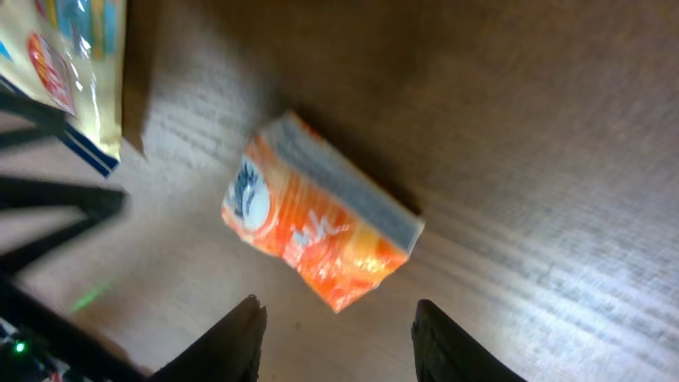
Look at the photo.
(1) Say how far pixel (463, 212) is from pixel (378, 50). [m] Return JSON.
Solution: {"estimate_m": 0.07}
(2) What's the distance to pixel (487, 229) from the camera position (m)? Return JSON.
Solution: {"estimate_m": 0.14}
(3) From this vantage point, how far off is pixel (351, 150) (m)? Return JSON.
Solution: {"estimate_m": 0.14}
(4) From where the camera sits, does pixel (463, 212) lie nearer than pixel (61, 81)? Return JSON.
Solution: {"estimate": true}
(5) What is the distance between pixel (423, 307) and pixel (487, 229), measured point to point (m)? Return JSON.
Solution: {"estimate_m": 0.06}
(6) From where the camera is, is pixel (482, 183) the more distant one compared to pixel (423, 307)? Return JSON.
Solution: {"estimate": true}
